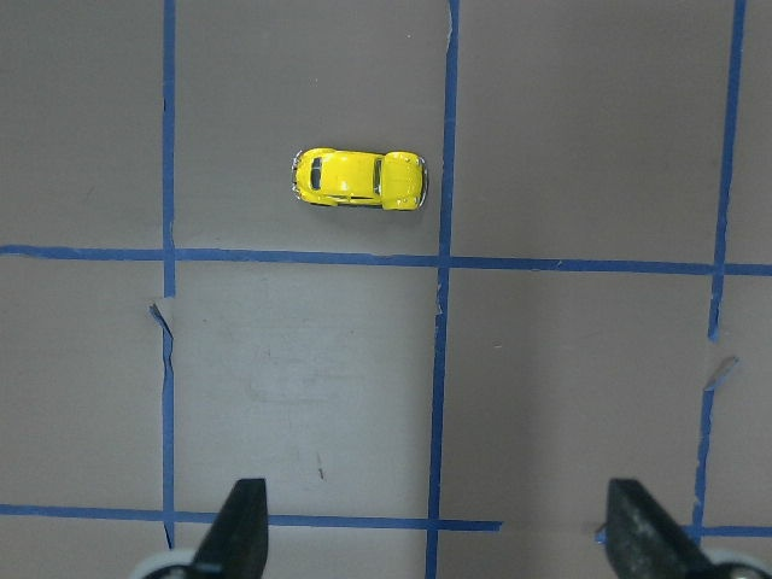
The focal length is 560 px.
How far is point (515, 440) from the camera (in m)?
0.50
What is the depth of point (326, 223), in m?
0.49
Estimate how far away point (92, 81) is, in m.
0.47
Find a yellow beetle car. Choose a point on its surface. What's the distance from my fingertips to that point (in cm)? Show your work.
Where the fingertips would meet: pixel (432, 491), depth ≈ 16.0 cm
Yellow beetle car: pixel (331, 177), depth ≈ 44.5 cm
Ahead = object depth − fingertip depth = 44.5 − 16.0 = 28.5 cm
Right of the fingertips ≈ -6.0 cm
Down from the fingertips ≈ -14.7 cm
Distance = √(ahead² + right² + down²) = √(28.5² + (-6.0)² + (-14.7)²) = 32.6 cm
